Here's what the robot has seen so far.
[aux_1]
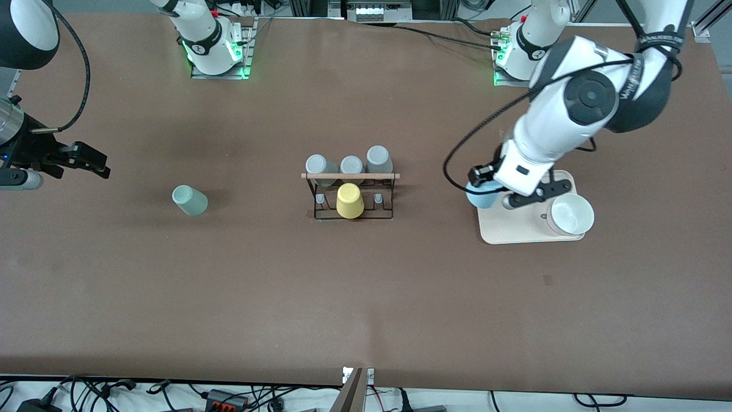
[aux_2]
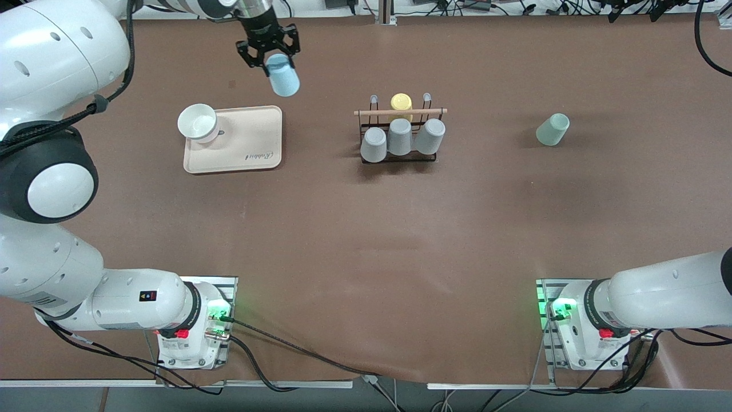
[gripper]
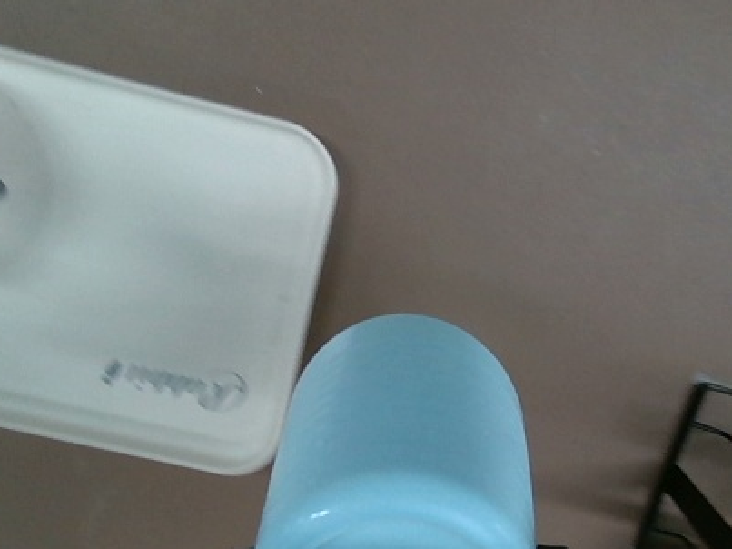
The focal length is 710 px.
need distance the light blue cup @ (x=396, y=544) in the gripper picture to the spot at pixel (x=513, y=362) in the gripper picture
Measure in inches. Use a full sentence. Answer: The distance from the light blue cup @ (x=396, y=544) in the gripper picture to the spot at pixel (x=513, y=362) in the gripper picture is 13 inches.
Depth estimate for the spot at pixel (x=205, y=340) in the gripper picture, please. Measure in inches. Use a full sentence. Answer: The spot at pixel (x=205, y=340) in the gripper picture appears at a camera distance of 17 inches.
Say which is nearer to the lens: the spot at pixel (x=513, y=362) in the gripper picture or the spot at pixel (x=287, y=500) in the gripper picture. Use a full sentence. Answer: Measured from the camera, the closer of the spot at pixel (x=513, y=362) in the gripper picture and the spot at pixel (x=287, y=500) in the gripper picture is the spot at pixel (x=287, y=500) in the gripper picture.
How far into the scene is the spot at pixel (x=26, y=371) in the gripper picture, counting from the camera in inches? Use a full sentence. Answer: The distance between the camera and the spot at pixel (x=26, y=371) in the gripper picture comes out to 18 inches.
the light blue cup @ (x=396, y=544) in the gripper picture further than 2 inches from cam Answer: yes
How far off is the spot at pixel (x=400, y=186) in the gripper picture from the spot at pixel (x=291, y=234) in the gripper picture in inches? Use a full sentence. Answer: The Euclidean distance from the spot at pixel (x=291, y=234) in the gripper picture to the spot at pixel (x=400, y=186) in the gripper picture measures 3 inches.
